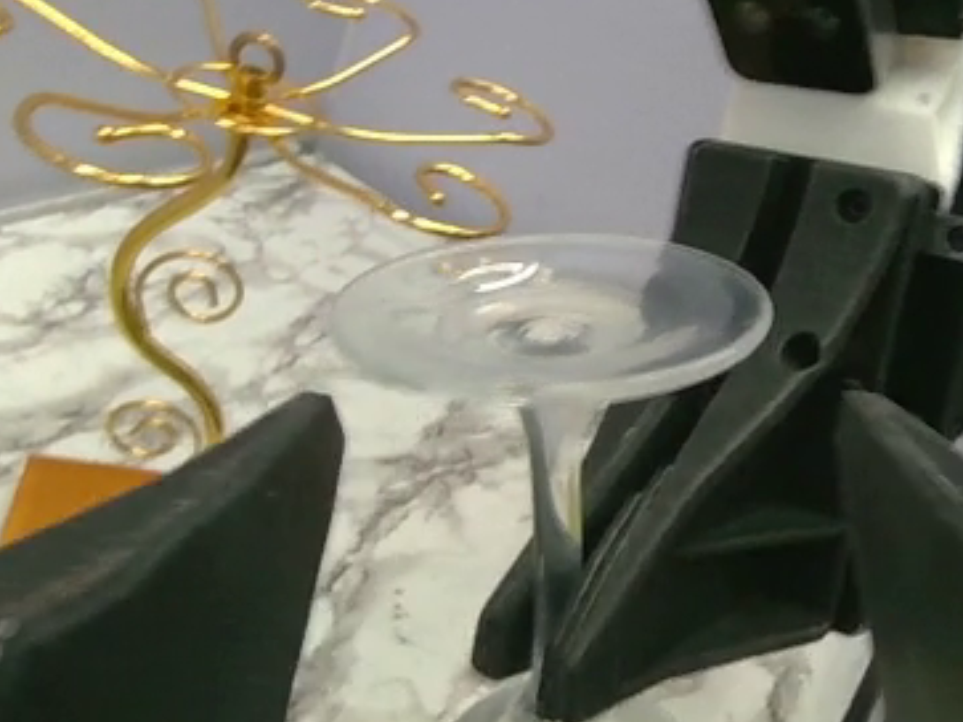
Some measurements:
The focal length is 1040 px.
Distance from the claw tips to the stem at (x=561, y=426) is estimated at 16 mm.
